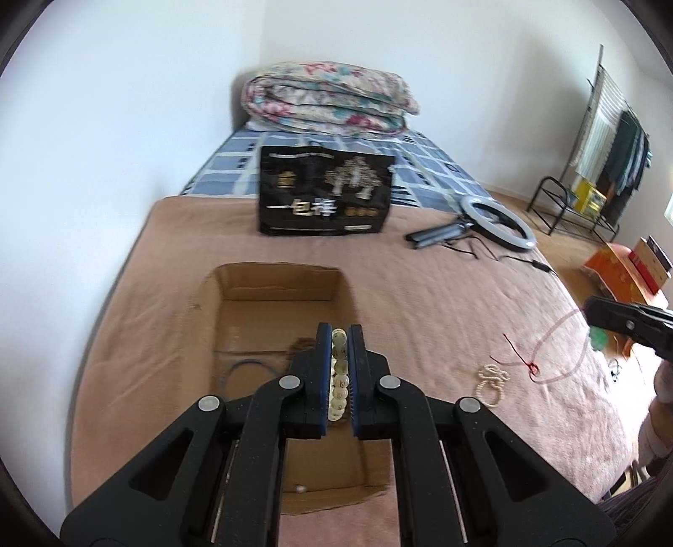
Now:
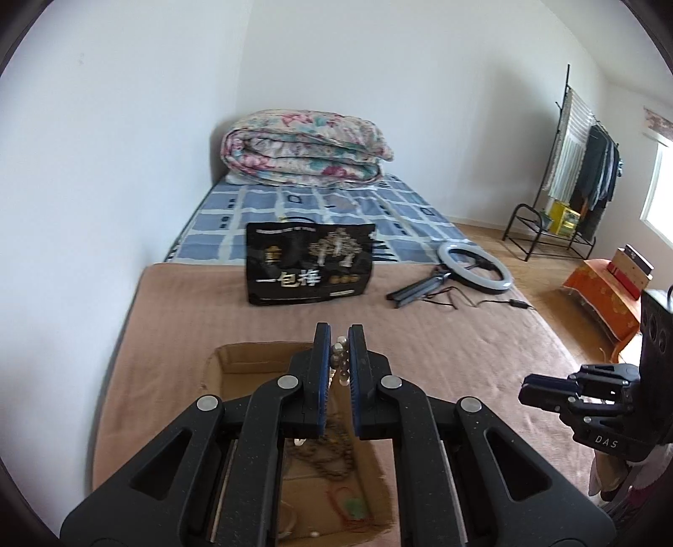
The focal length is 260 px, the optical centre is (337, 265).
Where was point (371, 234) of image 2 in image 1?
[391, 168]
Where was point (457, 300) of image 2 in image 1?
[479, 251]
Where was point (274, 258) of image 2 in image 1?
[287, 183]
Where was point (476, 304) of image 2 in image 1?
[498, 258]
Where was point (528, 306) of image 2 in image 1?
[550, 270]
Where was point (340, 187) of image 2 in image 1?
[363, 137]
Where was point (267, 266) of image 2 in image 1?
[280, 192]
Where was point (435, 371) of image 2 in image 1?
[452, 317]
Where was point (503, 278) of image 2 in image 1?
[526, 237]
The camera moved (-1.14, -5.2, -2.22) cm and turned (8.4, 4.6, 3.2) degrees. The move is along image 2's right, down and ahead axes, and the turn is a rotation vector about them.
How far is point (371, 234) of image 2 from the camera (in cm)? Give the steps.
Same point in image 1: (391, 168)
Lens distortion: too large to triangulate
Depth by eye ~ 46.6 cm
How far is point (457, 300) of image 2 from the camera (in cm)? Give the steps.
Same point in image 1: (479, 251)
Lens distortion: too large to triangulate
Depth by eye ~ 55.3 cm
